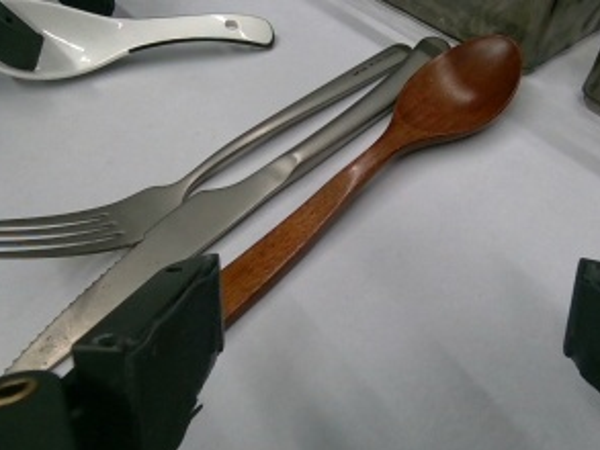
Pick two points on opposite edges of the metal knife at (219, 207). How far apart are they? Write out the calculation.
Physical span ≈ 21.3 cm
Edges: (6, 370), (441, 38)
Span in pixels = √((441 - 6)² + (370 - 38)²) = 547 px
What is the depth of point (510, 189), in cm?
16.4
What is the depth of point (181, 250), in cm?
14.8
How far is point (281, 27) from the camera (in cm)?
23.7
